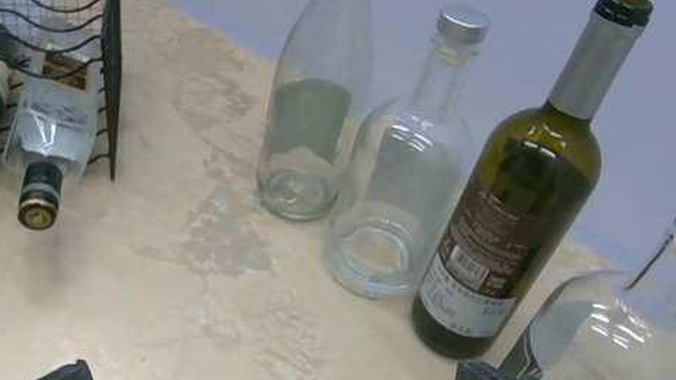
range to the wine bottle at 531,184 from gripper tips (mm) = 296
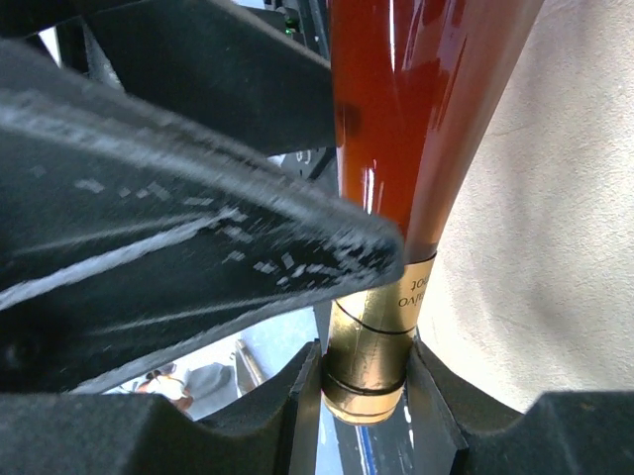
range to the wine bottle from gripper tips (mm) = 96
